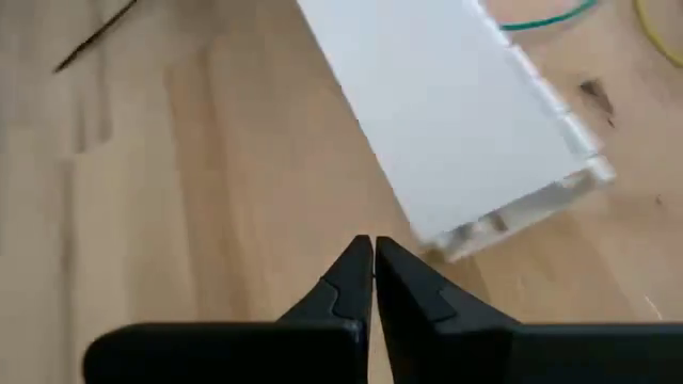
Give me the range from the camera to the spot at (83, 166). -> roughly 8.6 inches
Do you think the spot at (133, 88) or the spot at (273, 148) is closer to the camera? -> the spot at (273, 148)
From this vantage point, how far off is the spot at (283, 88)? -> roughly 7.4 inches
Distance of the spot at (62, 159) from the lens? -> roughly 8.9 inches
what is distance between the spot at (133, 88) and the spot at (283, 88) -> roughly 4.2 inches
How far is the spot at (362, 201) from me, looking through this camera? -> roughly 6.3 inches
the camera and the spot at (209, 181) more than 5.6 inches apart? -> yep
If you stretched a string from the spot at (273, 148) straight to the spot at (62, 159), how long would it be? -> roughly 6.1 inches
